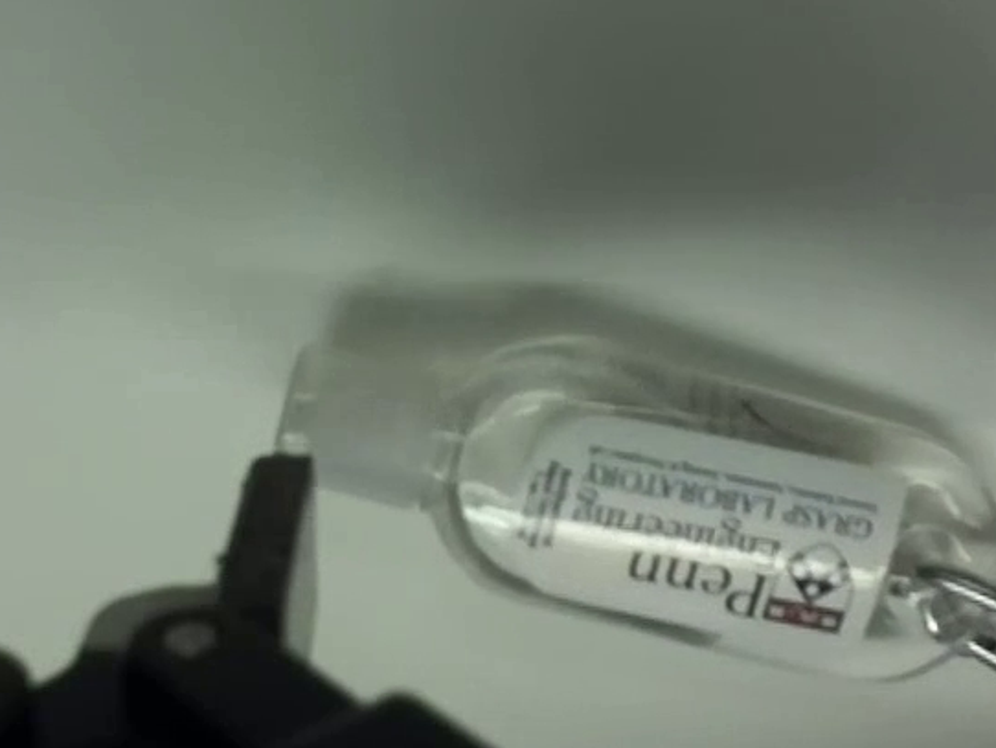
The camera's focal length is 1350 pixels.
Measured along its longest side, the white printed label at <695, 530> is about five centimetres.
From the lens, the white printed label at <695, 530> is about eighteen centimetres away.
